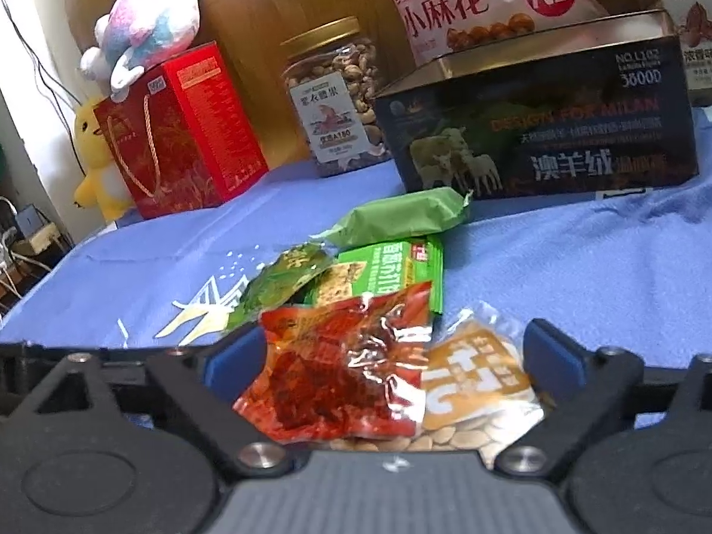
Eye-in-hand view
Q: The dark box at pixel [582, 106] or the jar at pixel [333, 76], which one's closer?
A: dark box
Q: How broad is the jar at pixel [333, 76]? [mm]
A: 97
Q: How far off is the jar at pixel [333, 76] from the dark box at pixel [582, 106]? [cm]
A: 26.9
